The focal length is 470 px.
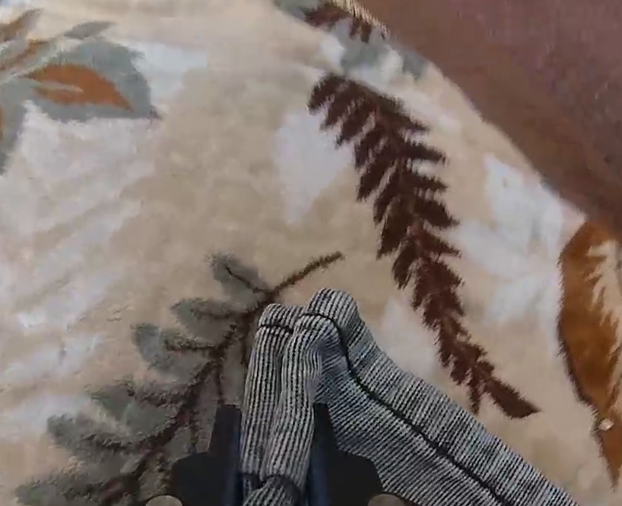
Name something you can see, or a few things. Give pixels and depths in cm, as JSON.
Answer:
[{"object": "grey pants", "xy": [312, 376], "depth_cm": 13.1}]

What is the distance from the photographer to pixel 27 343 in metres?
0.136

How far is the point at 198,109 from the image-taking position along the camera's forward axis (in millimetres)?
219

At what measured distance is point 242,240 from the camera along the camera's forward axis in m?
0.190

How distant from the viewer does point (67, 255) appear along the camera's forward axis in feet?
0.519

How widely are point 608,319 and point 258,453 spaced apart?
220mm

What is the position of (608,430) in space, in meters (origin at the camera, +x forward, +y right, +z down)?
(0.202, 0.164, 0.089)

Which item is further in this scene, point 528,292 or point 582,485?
point 528,292

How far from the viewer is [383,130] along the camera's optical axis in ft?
0.821

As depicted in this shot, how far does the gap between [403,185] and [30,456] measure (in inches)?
8.12

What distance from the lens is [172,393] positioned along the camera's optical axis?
14.7cm

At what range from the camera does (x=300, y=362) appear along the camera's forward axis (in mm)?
133

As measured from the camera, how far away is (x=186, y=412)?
145 millimetres

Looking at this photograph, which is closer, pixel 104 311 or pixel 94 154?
pixel 104 311

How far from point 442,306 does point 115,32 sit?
22.8 cm

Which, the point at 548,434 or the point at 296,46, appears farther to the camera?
the point at 296,46

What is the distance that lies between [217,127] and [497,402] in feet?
0.594

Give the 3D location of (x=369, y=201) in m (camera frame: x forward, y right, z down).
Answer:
(0.228, 0.029, -0.025)
